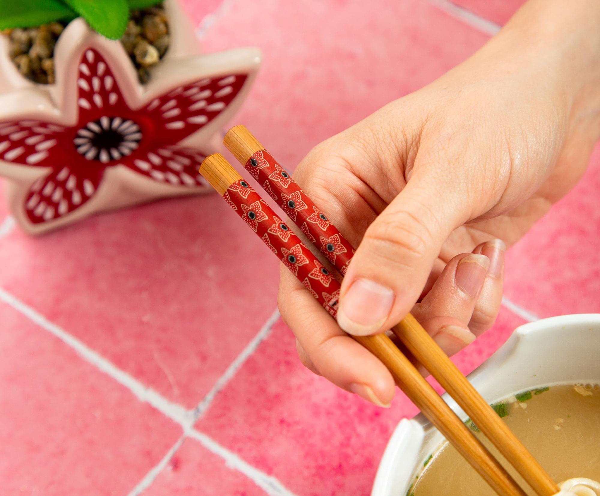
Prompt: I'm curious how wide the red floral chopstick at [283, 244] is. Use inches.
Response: 0.4 in

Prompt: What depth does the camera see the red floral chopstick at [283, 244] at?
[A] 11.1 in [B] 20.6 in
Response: A

